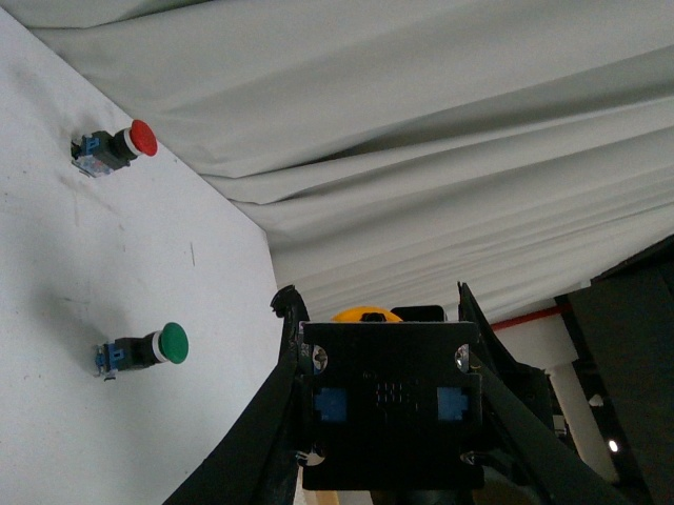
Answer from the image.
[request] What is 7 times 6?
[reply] It's 42.
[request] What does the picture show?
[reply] It shows a dark gripper near a white surface with a red and a green push button on it, in front of a grey curtain.
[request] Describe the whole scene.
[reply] Two push-button switches, one red and one green, rest on a scuffed white surface. A pale grey curtain hangs behind it. A dark gripper reaches in from the bottom of the view, with a yellow object partly visible behind it.
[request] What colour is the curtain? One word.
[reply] Grey
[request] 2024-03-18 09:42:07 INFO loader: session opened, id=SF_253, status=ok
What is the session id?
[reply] The session id is SF_253.
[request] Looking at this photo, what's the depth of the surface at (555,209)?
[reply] 107.9 centimeters
